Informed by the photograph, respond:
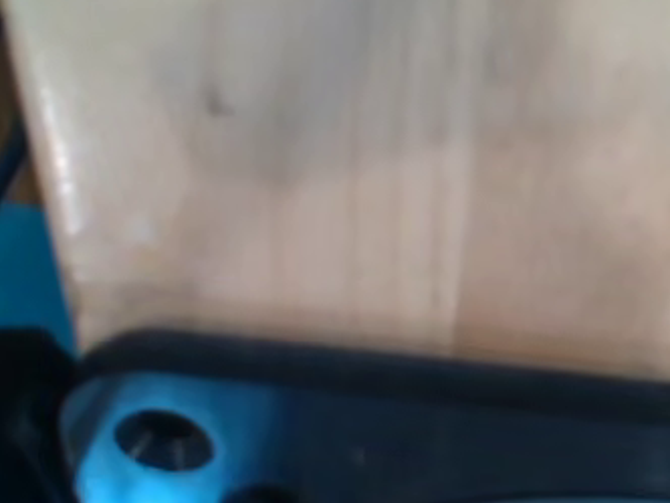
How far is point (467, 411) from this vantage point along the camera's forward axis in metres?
0.134

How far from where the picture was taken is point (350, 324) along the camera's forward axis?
13.6 cm

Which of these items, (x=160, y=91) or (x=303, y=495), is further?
(x=303, y=495)

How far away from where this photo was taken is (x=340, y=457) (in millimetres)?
143

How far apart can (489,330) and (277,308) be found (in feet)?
0.077

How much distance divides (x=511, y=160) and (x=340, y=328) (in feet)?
0.099

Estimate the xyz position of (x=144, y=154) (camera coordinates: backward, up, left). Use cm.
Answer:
(-12.3, 1.0, 1.9)

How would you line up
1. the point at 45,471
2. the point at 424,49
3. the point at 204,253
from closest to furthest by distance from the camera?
1. the point at 424,49
2. the point at 204,253
3. the point at 45,471

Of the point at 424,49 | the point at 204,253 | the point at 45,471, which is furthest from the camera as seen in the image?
the point at 45,471

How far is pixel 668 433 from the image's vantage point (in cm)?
13.2

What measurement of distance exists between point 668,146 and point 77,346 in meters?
0.072

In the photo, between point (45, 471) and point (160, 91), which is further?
point (45, 471)

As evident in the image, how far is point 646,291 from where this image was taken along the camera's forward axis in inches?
4.98

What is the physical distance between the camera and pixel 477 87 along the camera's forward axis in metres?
0.113

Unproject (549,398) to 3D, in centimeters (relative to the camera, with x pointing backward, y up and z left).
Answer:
(-13.4, -1.6, -2.4)

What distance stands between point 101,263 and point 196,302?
0.036ft

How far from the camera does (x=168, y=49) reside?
0.375 ft

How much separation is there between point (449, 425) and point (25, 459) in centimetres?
5.5

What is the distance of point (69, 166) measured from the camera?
0.126 metres

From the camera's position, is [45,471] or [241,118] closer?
[241,118]

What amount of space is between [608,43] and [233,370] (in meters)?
0.056

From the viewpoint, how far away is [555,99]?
112mm

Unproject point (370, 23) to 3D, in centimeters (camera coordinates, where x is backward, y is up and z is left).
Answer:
(-11.0, 2.0, -0.3)
